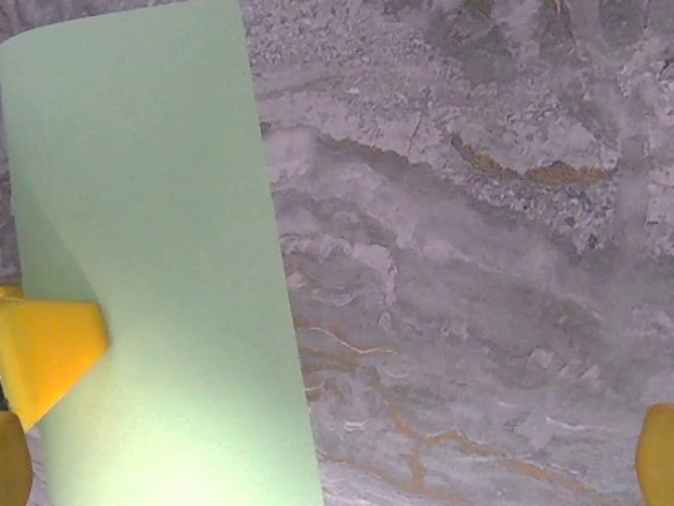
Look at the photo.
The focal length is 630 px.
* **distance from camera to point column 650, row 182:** 0.140 m
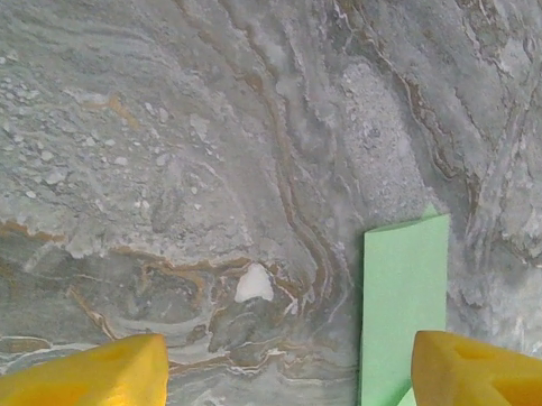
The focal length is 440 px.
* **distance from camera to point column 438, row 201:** 0.292 m
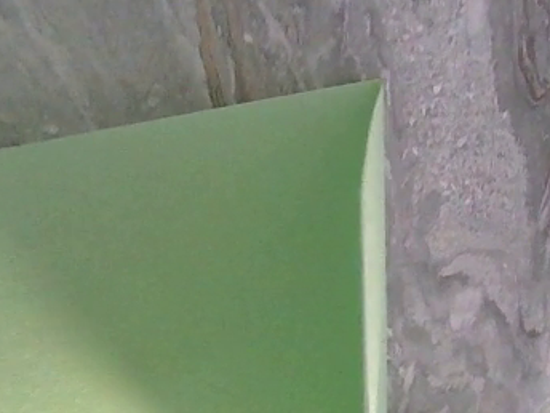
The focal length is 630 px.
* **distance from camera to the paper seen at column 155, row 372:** 0.108 m
